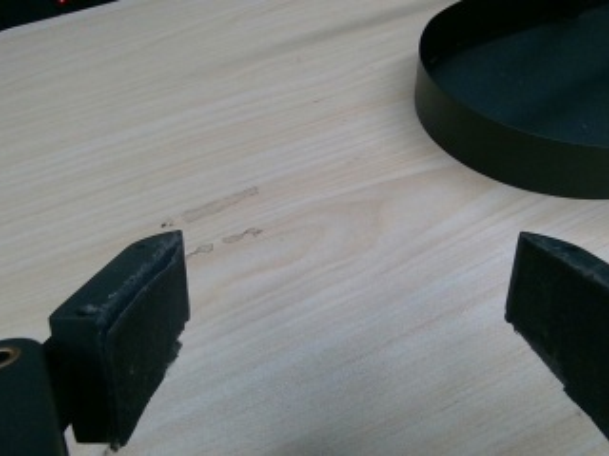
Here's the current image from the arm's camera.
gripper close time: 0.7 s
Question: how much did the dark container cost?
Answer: Can't tell, the photo doesn't show a price.

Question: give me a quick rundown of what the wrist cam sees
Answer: The camera looks down at a pale wood-grain surface with a few worn marks on it. A dark, round-edged tray or shallow container is partly in view at the top right. Two dark gripper fingers with rough, worn pads come in from the left and right edges.

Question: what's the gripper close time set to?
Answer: The gripper close time is 0.7 s.

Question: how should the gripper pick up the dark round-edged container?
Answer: Pinch its thin upright rim with one finger inside and one outside, then lift slowly and keep it level.

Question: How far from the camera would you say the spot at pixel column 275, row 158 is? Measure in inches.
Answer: About 9 inches

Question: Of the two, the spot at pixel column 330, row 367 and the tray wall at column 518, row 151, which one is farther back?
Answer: The tray wall at column 518, row 151

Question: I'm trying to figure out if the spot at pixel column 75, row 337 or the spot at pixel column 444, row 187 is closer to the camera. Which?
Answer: The spot at pixel column 75, row 337

